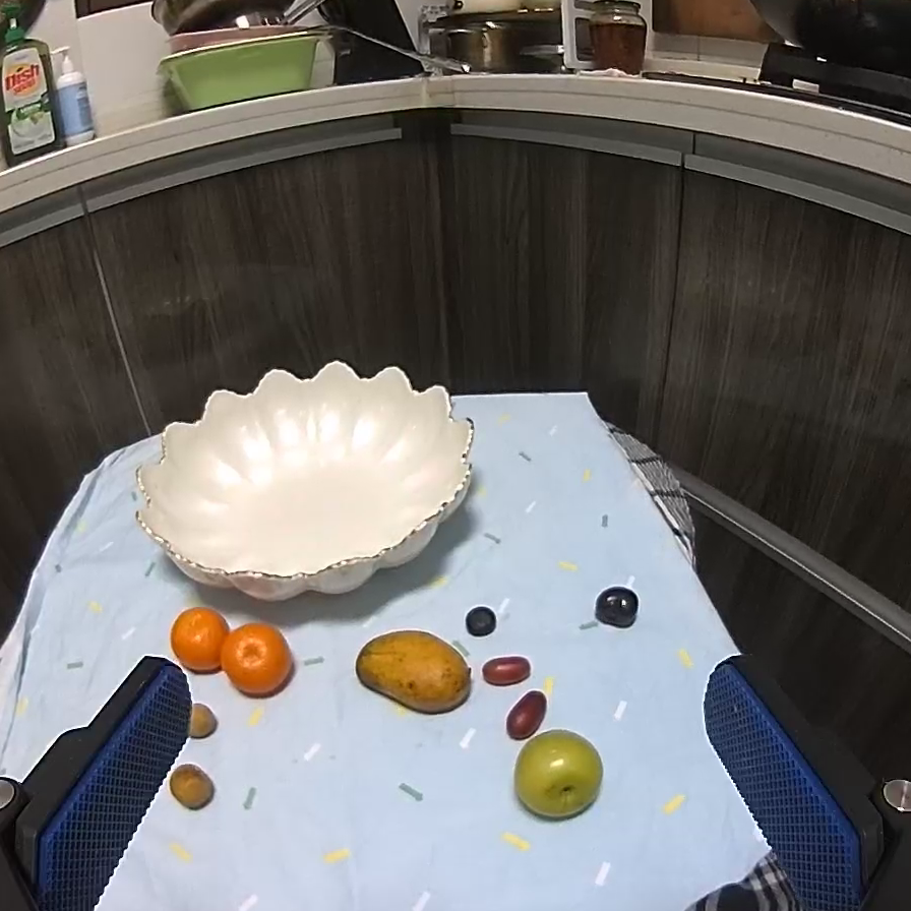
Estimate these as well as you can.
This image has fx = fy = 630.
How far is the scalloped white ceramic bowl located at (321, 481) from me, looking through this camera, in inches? I'd estimate 22.5 inches.
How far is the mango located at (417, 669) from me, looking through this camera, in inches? I'd estimate 14.5 inches.
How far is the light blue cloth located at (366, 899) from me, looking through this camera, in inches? I'd estimate 10.9 inches.
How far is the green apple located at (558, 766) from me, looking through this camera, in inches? I'd estimate 11.8 inches.
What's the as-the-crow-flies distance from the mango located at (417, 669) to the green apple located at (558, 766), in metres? It's about 0.108 metres.
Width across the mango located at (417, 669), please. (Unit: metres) I'd estimate 0.047 metres.
